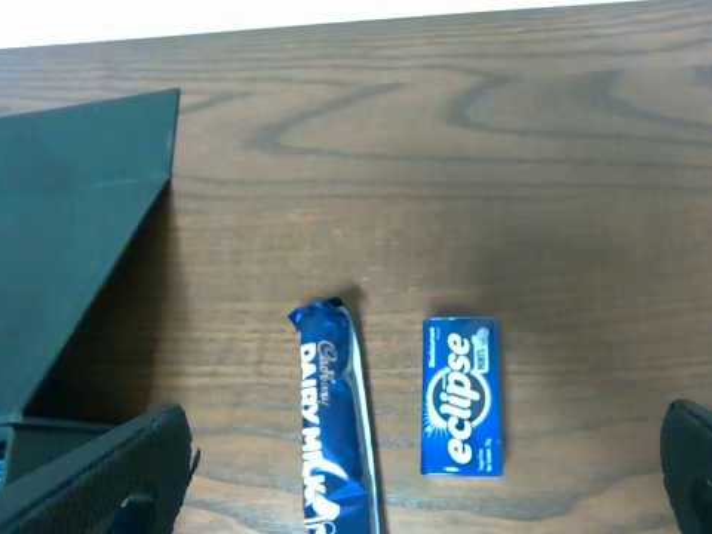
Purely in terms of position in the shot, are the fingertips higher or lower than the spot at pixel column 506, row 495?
Higher

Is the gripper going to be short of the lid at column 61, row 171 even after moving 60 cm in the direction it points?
No

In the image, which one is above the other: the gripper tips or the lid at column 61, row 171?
The lid at column 61, row 171

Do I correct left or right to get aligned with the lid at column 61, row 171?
Left

